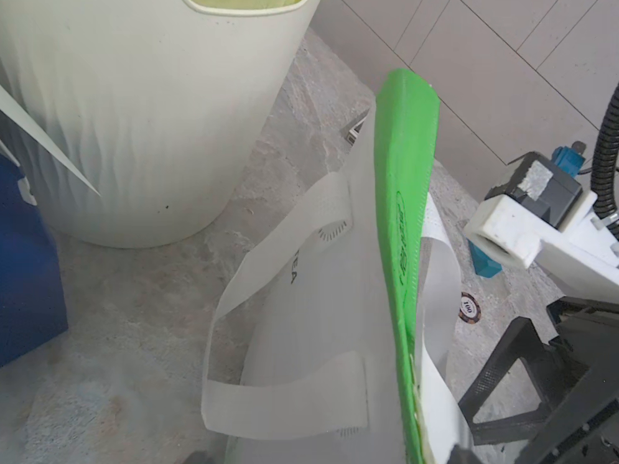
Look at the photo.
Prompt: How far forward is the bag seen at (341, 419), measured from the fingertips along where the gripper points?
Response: 4.5 centimeters.

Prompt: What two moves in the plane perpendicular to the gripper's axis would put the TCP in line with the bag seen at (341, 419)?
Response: Right 0.2 centimeters, down 4.1 centimeters.

